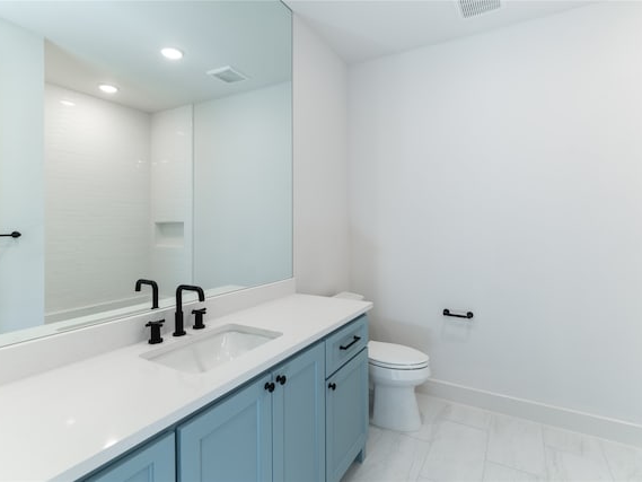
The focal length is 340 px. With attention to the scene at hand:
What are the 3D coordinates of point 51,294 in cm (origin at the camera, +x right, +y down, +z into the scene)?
(-90, 18, 115)

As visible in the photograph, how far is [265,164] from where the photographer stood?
2.07 meters

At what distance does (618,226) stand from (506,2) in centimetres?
149

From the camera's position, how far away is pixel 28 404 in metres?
0.85

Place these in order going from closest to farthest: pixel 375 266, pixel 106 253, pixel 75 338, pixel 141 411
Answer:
pixel 141 411, pixel 75 338, pixel 106 253, pixel 375 266

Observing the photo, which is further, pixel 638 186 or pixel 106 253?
pixel 638 186

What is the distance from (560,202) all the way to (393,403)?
5.45ft

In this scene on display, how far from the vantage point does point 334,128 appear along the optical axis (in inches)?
104

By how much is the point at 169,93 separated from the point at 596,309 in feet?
8.73

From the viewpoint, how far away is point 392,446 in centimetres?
198

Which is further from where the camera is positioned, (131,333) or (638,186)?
(638,186)

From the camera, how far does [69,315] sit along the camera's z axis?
118cm

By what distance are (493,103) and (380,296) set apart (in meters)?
1.62

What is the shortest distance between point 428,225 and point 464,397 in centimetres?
128

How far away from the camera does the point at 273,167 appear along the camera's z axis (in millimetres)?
2105

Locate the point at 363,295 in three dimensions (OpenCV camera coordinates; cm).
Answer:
(36, 45, 282)

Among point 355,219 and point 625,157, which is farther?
point 355,219

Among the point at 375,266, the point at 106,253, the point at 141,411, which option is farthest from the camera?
the point at 375,266

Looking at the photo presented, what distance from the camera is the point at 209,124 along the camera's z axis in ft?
5.78

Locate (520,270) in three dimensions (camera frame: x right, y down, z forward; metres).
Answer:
(1.34, 0.20, 2.24)

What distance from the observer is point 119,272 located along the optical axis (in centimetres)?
134

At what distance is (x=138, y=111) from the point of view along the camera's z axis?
4.74ft

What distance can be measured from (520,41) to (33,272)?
9.42 feet
